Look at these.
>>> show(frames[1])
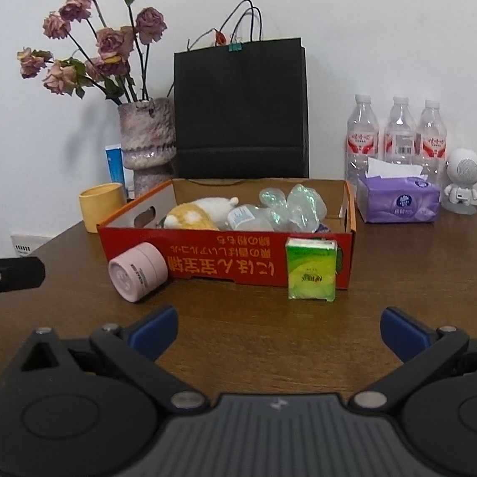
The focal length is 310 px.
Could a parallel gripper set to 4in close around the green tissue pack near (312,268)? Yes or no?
Yes.

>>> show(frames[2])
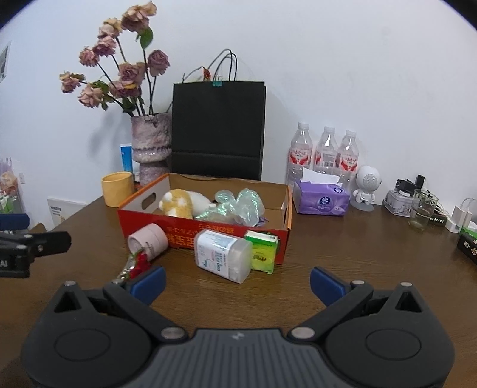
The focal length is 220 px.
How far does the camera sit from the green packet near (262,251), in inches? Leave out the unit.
13.3

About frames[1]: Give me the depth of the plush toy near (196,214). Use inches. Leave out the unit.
15.7

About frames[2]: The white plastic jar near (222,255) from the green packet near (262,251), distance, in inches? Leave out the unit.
2.5

